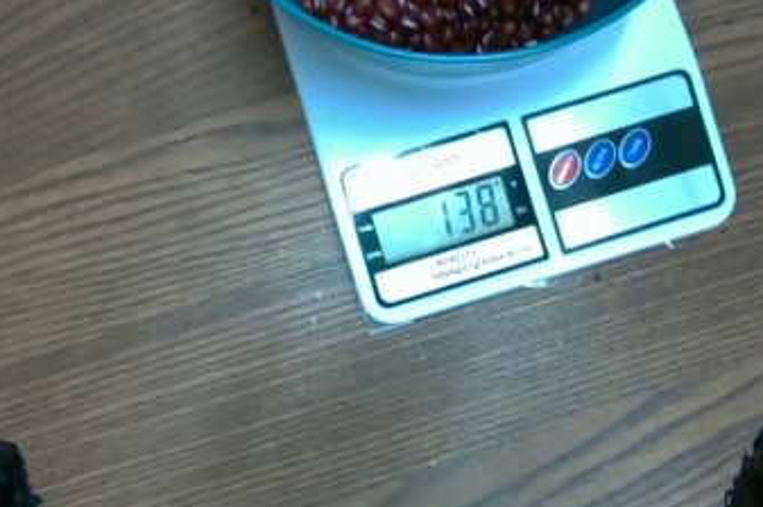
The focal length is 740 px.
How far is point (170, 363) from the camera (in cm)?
29.4
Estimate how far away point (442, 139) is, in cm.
28.4
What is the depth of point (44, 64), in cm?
31.1
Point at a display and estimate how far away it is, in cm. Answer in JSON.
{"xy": [460, 213], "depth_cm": 28.3}
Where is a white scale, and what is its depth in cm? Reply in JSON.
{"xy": [510, 175], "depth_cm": 28.4}
